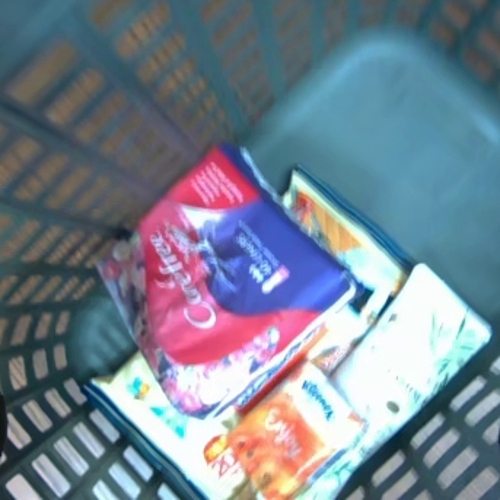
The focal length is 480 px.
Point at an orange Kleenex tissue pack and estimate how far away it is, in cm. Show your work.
Position in the image: (292, 436)
Edge pixels: (262, 402), (325, 469)
Size in pixels = √((325 - 262)² + (469 - 402)²) = 92 px
True size ≈ 5.4 cm
Distance from the camera = focal length · true size / size in pixels = 480 · 5.4 / 92 = 28.2 cm
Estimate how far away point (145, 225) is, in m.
0.308
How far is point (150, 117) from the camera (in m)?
0.231
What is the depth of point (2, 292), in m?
0.256
